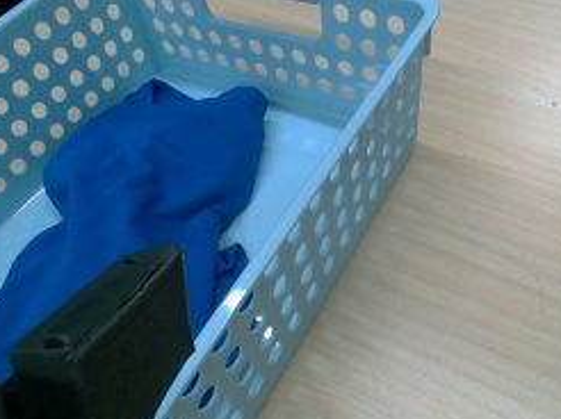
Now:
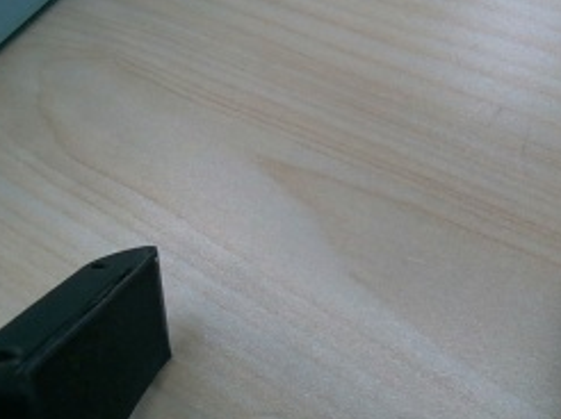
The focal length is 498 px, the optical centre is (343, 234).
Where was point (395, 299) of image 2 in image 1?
out of view
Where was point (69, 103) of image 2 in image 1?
out of view
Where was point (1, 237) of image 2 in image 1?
out of view
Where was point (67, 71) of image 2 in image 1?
out of view
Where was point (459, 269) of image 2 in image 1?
out of view
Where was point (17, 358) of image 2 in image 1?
on the gripper
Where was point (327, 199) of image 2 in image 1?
out of view
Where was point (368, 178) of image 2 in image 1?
out of view
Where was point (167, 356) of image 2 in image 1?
out of view
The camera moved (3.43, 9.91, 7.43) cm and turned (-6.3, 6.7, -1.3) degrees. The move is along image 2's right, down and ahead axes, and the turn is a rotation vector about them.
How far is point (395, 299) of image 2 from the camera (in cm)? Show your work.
In image 1: out of view, so can't triangulate
Depth by eye ≈ 10.3 cm
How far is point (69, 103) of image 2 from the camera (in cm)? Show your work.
In image 1: out of view, so can't triangulate
Depth by eye ≈ 12.7 cm
